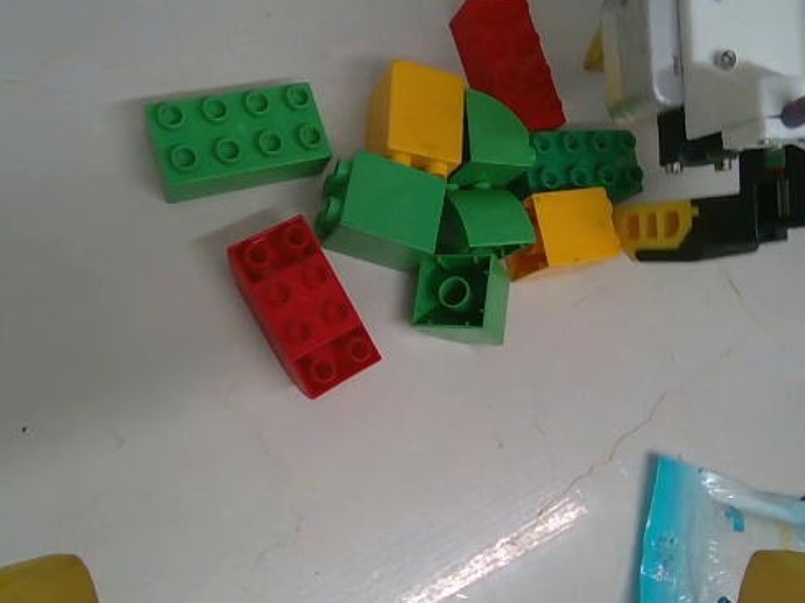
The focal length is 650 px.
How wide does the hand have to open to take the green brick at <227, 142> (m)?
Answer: approximately 0.035 metres
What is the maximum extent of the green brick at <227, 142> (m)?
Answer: approximately 0.063 metres
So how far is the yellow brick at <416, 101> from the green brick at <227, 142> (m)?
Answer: approximately 0.075 metres
